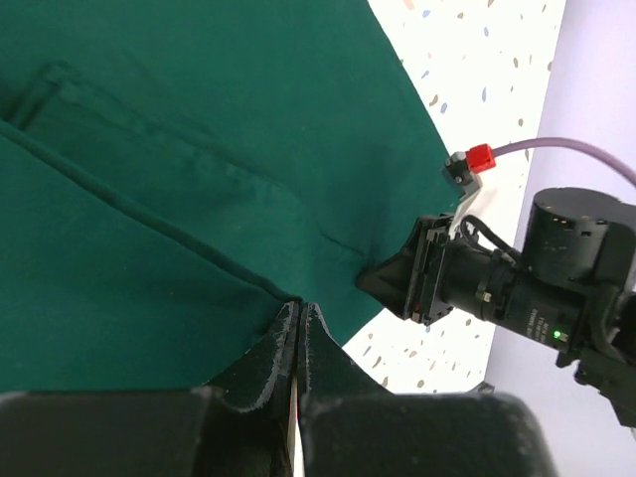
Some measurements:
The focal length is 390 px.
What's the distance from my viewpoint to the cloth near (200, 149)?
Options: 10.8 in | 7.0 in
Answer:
10.8 in
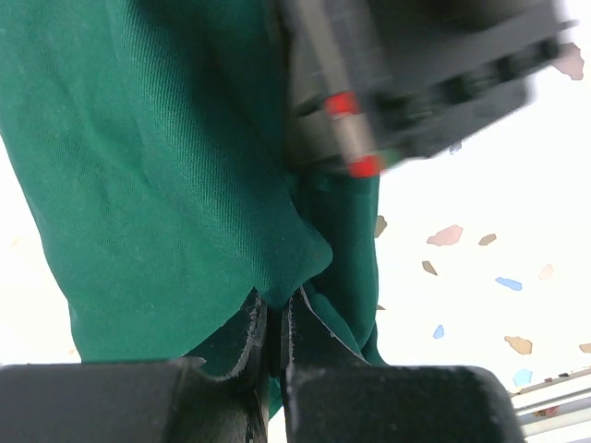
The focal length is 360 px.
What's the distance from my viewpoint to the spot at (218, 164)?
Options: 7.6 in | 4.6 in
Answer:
4.6 in
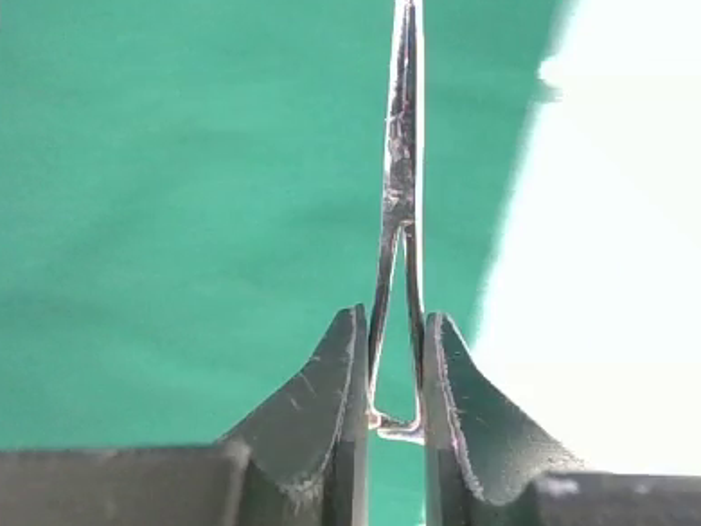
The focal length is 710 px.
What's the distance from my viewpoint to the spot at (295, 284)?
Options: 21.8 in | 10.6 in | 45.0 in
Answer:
10.6 in
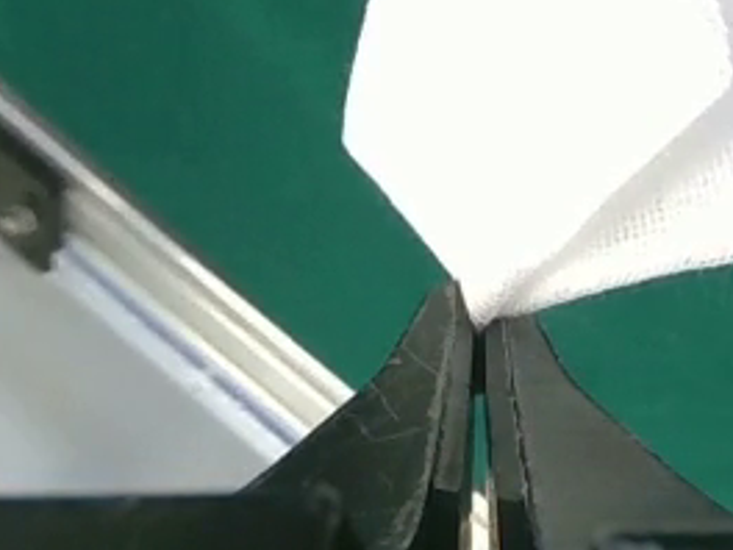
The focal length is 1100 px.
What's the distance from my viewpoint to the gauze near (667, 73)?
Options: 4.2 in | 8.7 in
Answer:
4.2 in
